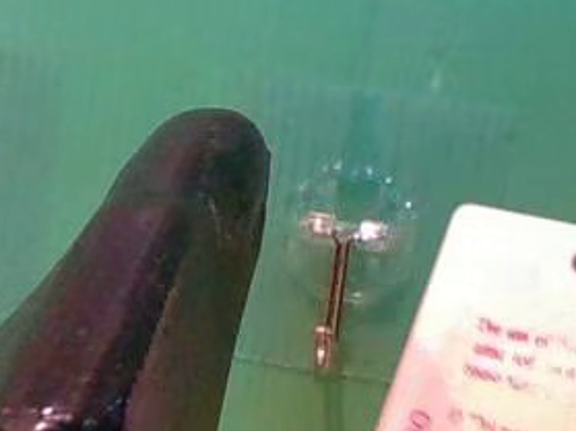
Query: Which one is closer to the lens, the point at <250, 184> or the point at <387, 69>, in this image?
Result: point at <250, 184>
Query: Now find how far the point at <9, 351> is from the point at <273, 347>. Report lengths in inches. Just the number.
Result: 4.9
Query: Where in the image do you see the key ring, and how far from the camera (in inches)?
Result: can't see any key ring
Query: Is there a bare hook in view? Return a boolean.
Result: true
